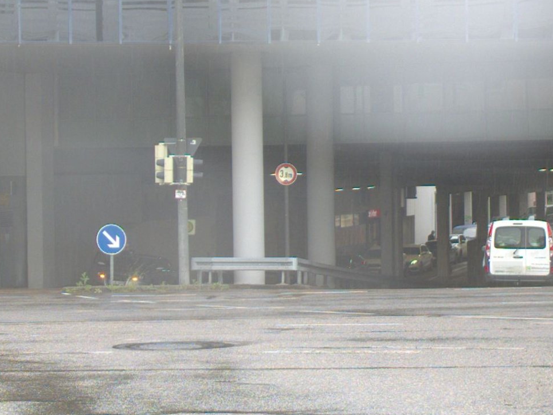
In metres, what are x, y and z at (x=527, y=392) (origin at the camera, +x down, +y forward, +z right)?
(1.34, 14.47, 1.84)

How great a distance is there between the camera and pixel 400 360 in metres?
18.0

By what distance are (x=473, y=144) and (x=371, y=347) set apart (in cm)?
4820

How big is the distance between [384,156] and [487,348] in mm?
49914

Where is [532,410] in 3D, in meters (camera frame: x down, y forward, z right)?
(1.34, 13.17, 1.71)

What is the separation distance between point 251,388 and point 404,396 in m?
1.58

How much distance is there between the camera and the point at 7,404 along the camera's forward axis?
46.4 ft

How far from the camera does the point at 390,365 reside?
17.1m

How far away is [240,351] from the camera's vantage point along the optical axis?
19.0 meters

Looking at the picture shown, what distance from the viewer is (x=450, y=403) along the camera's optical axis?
1377 centimetres

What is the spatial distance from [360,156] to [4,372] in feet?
172

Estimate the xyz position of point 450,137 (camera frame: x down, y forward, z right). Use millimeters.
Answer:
(-2042, 57462, 5053)

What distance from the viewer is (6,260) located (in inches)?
2245

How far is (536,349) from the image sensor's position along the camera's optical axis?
18.7m

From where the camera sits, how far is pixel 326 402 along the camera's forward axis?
46.4ft

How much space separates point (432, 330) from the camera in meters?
21.8
